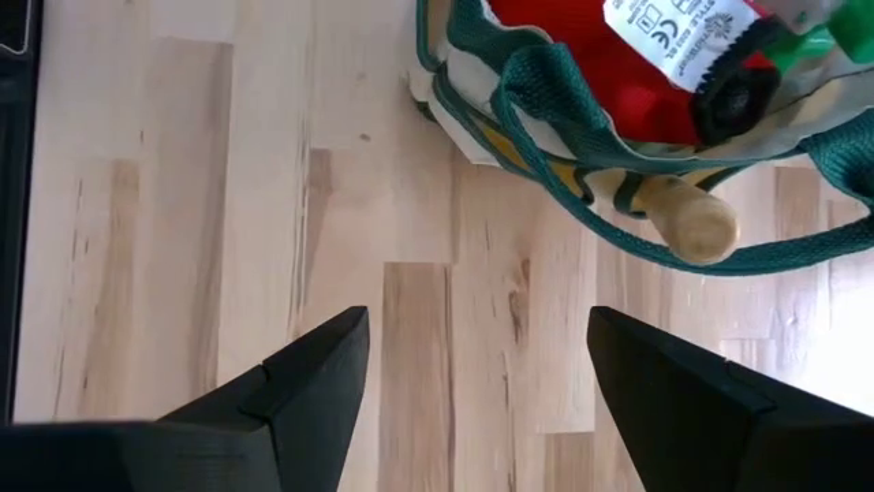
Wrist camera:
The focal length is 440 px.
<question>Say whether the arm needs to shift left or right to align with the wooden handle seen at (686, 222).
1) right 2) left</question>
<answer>1</answer>
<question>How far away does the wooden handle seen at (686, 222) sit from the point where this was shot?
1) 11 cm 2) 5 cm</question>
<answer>1</answer>
